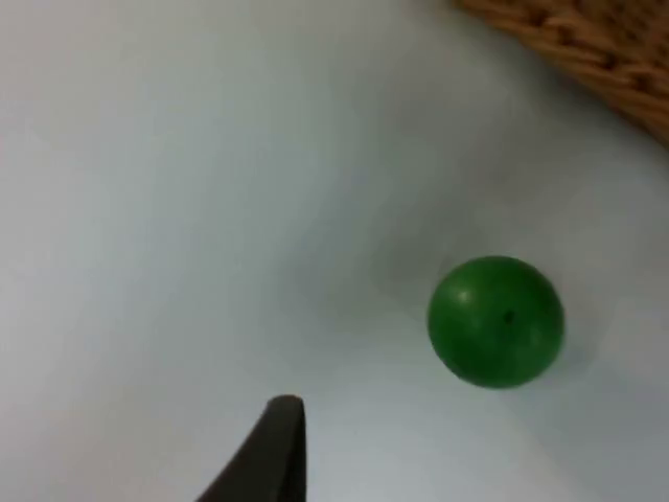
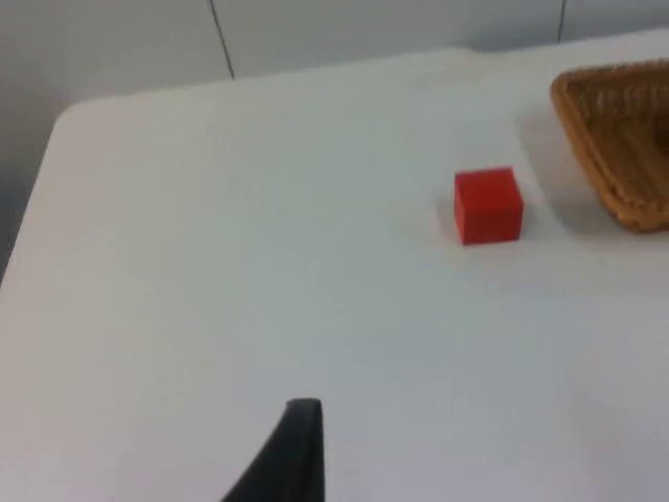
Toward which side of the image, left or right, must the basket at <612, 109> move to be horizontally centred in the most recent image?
left

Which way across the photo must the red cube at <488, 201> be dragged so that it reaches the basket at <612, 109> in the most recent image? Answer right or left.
right

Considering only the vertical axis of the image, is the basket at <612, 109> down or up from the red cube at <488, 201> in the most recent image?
up

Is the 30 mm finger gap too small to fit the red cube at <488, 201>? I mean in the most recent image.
yes

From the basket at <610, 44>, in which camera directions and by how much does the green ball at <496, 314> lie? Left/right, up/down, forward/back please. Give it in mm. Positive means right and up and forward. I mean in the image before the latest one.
[-31, -79, 8]

